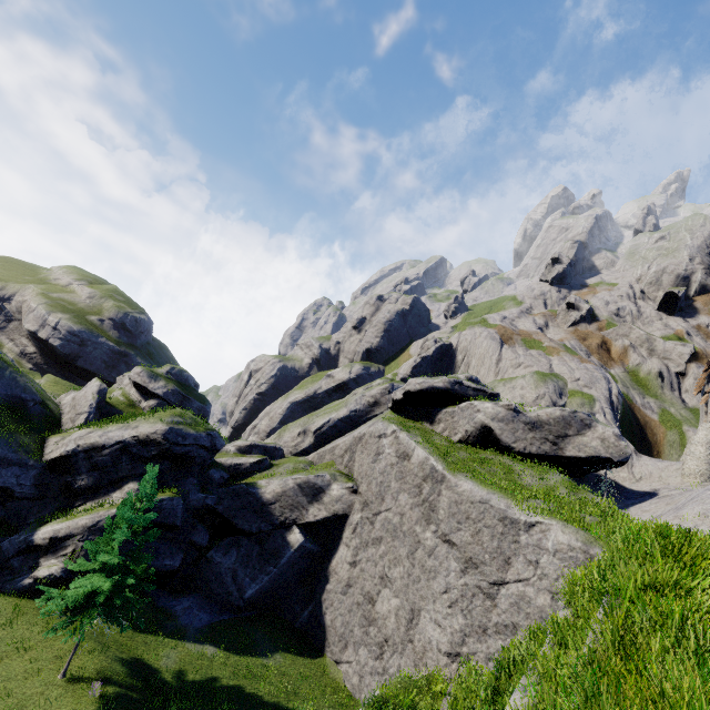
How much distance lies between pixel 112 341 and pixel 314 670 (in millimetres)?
47627

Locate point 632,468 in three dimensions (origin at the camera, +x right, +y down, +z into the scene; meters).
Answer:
(27.08, 11.08, 34.59)

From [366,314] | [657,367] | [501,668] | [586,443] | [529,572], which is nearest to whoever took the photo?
[501,668]

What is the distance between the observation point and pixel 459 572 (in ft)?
65.5

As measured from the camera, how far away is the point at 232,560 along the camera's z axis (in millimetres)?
29359

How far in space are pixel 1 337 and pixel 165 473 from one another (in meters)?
41.4

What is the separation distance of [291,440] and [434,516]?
23402 mm

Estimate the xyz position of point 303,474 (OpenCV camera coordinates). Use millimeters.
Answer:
(-4516, 10440, 31078)

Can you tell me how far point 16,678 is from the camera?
57.4 feet

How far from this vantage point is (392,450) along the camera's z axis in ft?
94.6

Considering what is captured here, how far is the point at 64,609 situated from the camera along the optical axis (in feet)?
74.0

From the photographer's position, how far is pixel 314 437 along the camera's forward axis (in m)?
42.8

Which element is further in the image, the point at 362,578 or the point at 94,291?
the point at 94,291

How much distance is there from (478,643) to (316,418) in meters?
29.5

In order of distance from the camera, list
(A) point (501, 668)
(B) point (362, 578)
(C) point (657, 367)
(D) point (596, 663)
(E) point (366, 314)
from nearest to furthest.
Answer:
(D) point (596, 663) → (A) point (501, 668) → (B) point (362, 578) → (C) point (657, 367) → (E) point (366, 314)

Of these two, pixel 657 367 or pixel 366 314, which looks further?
pixel 366 314

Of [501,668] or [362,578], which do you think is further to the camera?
[362,578]

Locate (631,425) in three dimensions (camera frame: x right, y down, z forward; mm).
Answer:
(34477, 8775, 44219)

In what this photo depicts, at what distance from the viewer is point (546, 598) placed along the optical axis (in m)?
16.5

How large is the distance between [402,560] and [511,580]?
790 centimetres

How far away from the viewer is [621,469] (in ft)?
114

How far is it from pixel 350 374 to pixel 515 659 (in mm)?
53545

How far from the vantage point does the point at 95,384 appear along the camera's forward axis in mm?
31453
